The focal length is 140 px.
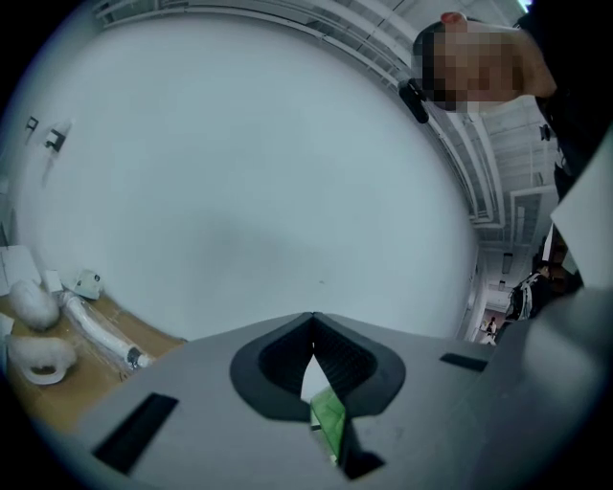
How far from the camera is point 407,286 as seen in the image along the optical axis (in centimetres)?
78.5

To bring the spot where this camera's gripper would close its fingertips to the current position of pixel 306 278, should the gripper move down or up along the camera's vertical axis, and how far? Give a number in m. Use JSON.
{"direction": "down", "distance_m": 0.084}

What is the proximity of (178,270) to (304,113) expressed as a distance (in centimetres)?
82.3

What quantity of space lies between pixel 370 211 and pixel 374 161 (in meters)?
0.299

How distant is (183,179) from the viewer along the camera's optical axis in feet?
1.248

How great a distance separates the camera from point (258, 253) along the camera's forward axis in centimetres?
47.9

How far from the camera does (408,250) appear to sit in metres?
0.783

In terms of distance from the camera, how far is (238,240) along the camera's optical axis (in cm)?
45.6

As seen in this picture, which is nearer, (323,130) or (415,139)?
(323,130)

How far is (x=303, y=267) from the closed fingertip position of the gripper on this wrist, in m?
0.431

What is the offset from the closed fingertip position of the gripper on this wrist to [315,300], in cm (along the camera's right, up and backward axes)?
(2.1, -17.5, -44.6)

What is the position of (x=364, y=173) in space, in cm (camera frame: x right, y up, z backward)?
(28.0, 34.8, -65.3)

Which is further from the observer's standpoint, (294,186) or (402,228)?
(402,228)

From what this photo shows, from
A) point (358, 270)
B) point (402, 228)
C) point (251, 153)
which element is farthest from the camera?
point (402, 228)

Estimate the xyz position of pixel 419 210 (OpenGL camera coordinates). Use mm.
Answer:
(764, 230, -842)

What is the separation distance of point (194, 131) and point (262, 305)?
71.1 cm

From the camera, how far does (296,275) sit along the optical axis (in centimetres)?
52.8

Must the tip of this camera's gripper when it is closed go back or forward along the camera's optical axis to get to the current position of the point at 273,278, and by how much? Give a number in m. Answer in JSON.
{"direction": "forward", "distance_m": 0.387}

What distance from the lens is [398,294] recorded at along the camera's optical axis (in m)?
0.753

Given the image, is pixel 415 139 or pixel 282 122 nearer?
pixel 282 122

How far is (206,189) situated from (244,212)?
6.20 inches

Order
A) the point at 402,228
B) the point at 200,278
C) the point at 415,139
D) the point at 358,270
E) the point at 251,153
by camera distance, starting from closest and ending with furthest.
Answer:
the point at 200,278 → the point at 251,153 → the point at 358,270 → the point at 402,228 → the point at 415,139

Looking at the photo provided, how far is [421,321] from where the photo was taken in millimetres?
894

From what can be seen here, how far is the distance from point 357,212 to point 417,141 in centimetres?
105.3

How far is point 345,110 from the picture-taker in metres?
0.624

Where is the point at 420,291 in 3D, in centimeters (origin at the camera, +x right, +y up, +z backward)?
(79.7, -34.5, -85.3)

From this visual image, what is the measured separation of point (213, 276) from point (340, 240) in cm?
49.9
